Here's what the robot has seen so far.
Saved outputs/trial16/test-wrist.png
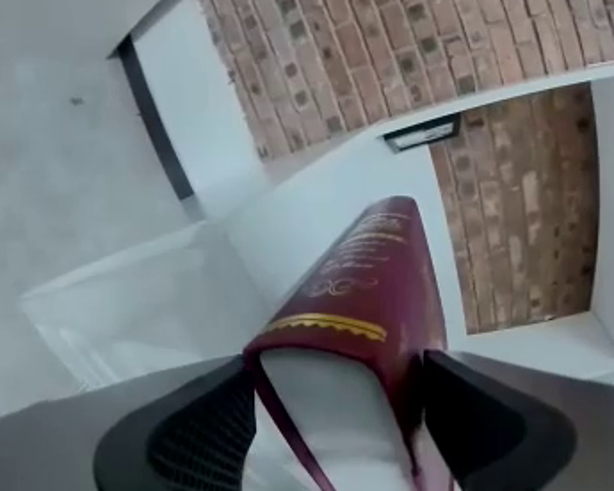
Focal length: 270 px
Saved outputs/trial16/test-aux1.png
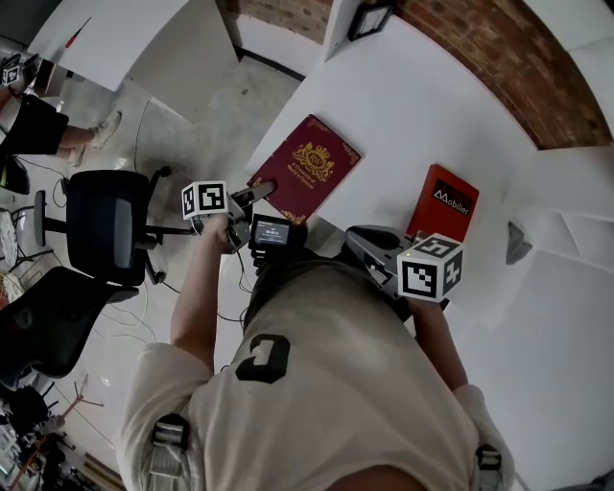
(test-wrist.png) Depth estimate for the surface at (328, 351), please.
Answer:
It's 68 millimeters away.
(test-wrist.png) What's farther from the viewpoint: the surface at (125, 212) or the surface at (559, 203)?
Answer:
That's the surface at (125, 212).
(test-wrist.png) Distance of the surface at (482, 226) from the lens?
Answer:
668 millimeters.
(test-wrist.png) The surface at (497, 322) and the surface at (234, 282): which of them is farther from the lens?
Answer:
It would be the surface at (497, 322).
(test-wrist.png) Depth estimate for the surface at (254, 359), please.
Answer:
Roughly 80 millimeters.
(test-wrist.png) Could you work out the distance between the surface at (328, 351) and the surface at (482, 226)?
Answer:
Approximately 780 millimeters.
